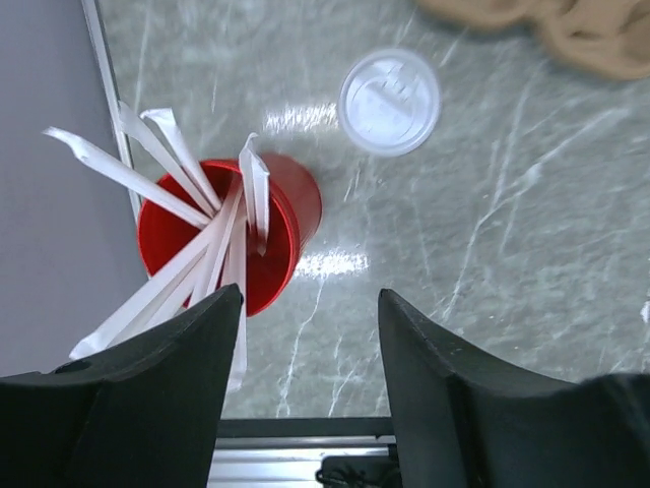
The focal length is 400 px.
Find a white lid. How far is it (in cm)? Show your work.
Location: (389, 101)
Edges: (389, 49), (389, 156)
Size in the image = 156 - 49 = 107 px
True size ≈ 9.3 cm
Depth = focal length * true size / size in the image = 400 * 9.3 / 107 = 34.8 cm
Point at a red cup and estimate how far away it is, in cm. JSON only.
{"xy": [291, 229], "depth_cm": 25.5}
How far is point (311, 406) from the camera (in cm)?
46.0
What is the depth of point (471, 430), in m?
0.056
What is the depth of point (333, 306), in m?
0.425
